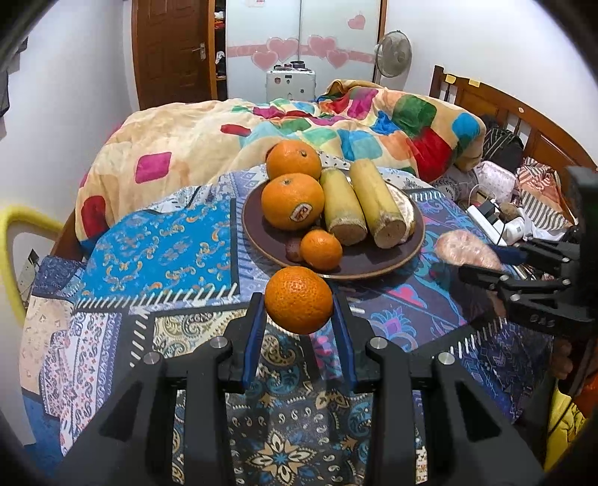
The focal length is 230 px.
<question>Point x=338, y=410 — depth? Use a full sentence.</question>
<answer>Point x=338, y=410 has a depth from the camera of 4.6 inches.</answer>
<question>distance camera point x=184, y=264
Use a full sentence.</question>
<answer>Point x=184, y=264 is at a depth of 8.0 inches.</answer>
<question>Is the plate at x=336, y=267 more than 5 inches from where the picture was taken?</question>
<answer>yes</answer>
